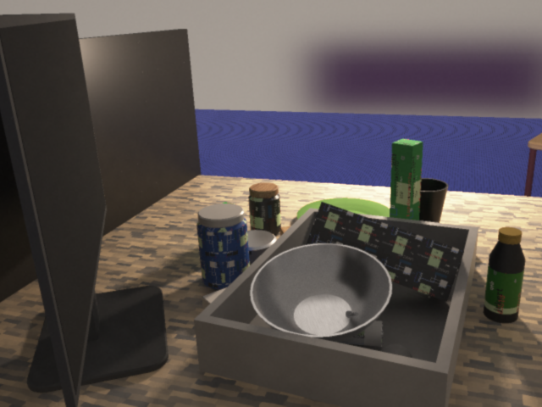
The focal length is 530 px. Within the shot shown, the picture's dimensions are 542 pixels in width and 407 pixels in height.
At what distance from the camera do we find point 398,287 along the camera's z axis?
33.20 inches

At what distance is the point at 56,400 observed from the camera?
25.30 inches

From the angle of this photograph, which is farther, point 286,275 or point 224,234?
point 224,234

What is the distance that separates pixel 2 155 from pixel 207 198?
519 mm

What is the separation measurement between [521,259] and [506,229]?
4.5cm

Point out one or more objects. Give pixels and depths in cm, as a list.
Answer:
- box [406, 179]: 97.3 cm
- monitor [66, 209]: 56.4 cm
- bottle [505, 277]: 71.4 cm

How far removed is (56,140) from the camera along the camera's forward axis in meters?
0.556

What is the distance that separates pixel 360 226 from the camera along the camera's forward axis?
2.526 ft

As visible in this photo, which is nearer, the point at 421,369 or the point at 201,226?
the point at 421,369

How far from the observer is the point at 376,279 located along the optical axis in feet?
2.329

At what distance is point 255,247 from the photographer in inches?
36.88

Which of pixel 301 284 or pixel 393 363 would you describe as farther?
pixel 301 284

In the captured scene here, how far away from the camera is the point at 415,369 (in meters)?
0.546

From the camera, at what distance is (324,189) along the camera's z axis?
1.320m

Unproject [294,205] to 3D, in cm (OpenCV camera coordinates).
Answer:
(5.4, 0.5, 122.2)

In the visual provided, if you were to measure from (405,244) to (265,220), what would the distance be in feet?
1.157

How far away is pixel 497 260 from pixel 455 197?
1.727 feet

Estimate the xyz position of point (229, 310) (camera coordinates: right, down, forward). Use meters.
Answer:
(-0.055, 0.141, 0.706)
